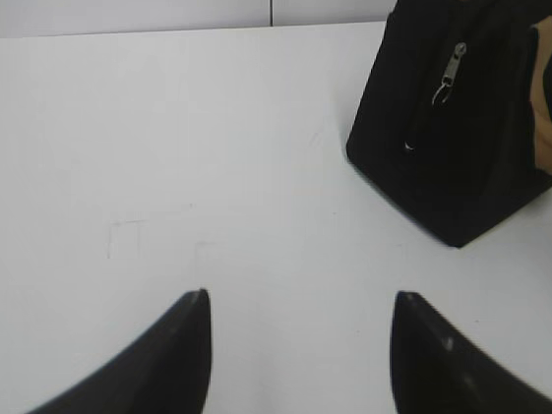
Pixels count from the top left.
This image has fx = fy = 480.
Determine whether the boxy black fabric tote bag @ 468,143 or the surface at 378,153 is closer to the camera.
The boxy black fabric tote bag @ 468,143.

Guess how far the surface at 359,158 is from the lens.
474 mm.

Give me the range from the camera to the surface at 74,325.
393 mm.

In this picture, how far from the camera is the surface at 55,356?
376 mm.

Estimate how far from the lens the surface at 367,253 is.
427 mm.

The surface at 378,153 is how far from the boxy black fabric tote bag @ 468,143?
102 mm.

